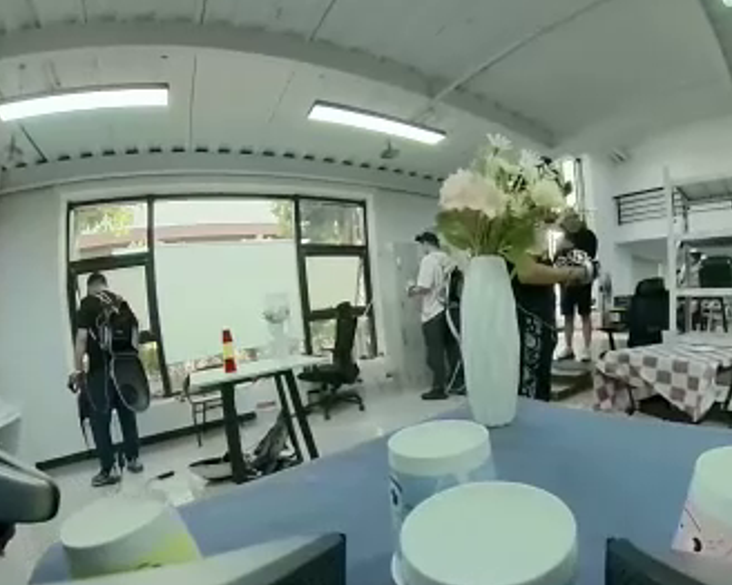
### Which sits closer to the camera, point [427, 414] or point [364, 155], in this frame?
point [427, 414]

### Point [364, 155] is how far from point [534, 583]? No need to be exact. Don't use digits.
four hundred fifty centimetres

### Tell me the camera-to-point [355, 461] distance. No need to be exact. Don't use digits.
thirty-four centimetres

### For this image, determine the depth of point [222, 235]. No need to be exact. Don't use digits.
four hundred eleven centimetres

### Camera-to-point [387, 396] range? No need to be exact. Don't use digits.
three hundred eighty-three centimetres

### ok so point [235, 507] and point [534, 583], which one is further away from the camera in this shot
point [235, 507]

